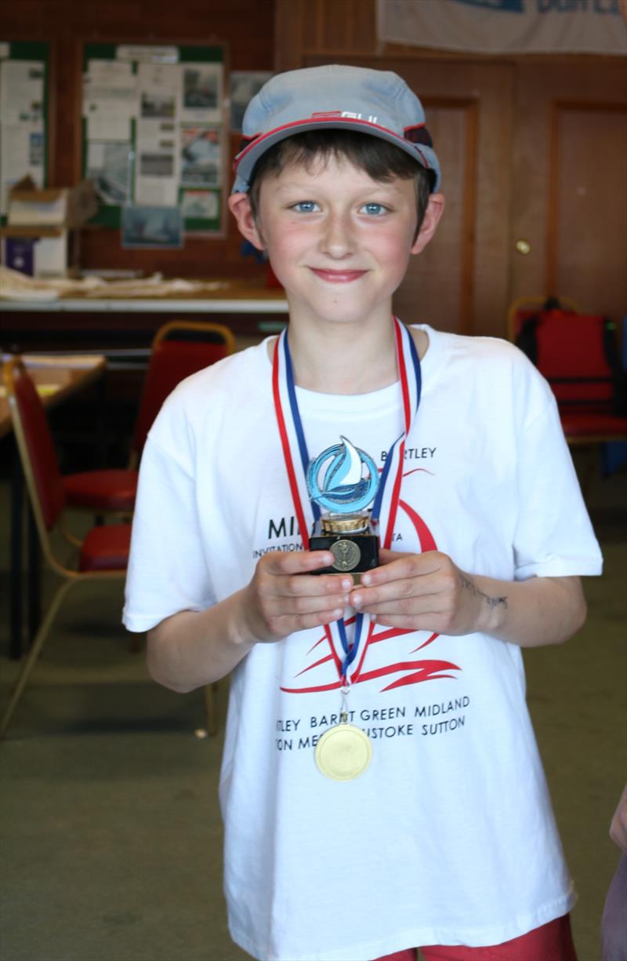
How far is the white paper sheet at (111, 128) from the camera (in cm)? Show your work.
Edge pixels: (86, 125), (131, 128)
Real span ~ 27.0 cm
Span in the image = sqrt((131 - 86)**2 + (128 - 125)**2) = 45 px
Focal length ~ 1160 px
Depth = focal length * real span / span in the image = 1160 * 27.0 / 45 = 696.0 cm
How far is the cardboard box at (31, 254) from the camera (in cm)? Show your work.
Edge pixels: (1, 258), (68, 254)
Real span ~ 35.1 cm
Span in the image = sqrt((68 - 1)**2 + (258 - 254)**2) = 67 px
Depth = focal length * real span / span in the image = 1160 * 35.1 / 67 = 607.7 cm
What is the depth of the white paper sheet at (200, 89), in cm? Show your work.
Edge pixels: (202, 64), (202, 121)
Real span ~ 34.6 cm
Span in the image = 121 - 64 = 57 px
Depth = focal length * real span / span in the image = 1160 * 34.6 / 57 = 704.1 cm
